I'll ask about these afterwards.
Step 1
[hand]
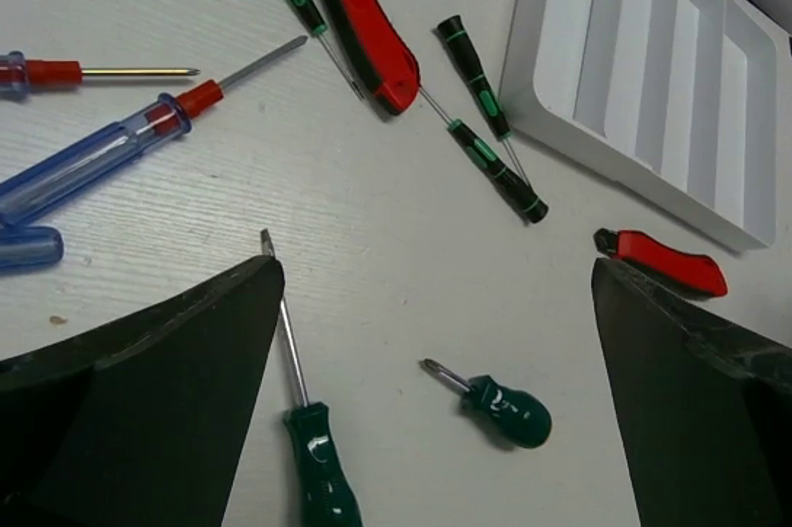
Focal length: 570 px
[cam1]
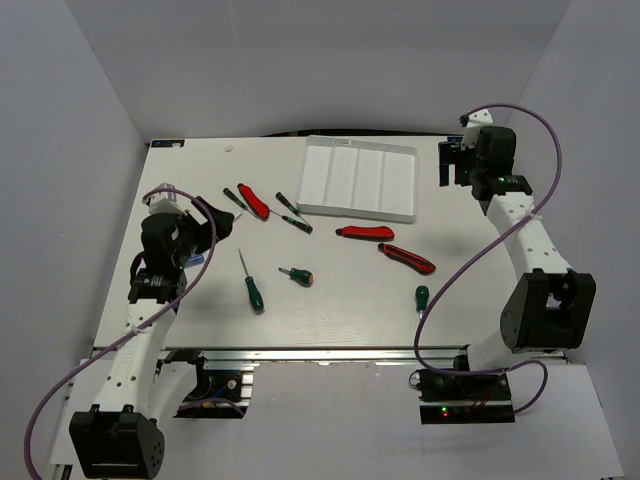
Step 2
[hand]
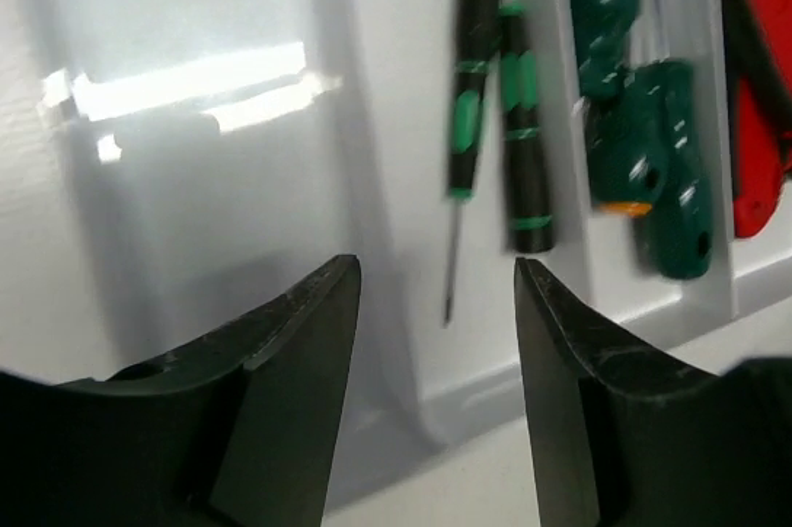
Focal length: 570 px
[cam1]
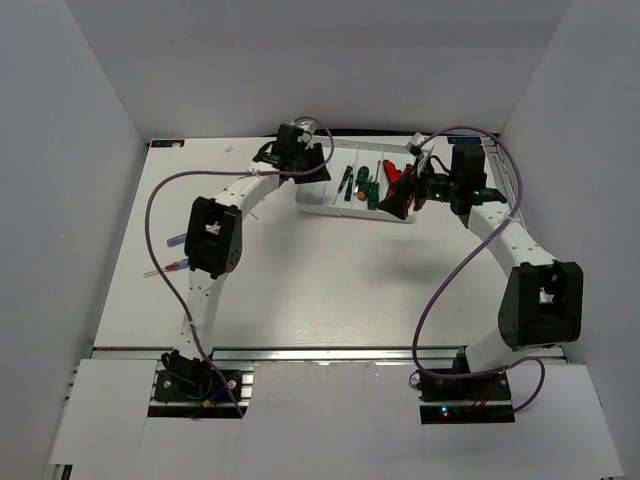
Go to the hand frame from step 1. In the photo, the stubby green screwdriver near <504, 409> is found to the right of the gripper.
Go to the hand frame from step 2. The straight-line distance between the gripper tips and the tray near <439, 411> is 0.094 m.
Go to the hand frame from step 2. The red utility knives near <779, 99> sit 0.257 m from the camera.
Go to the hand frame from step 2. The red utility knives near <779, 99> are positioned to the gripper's right.
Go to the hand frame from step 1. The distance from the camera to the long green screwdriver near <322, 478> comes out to 0.293 m.
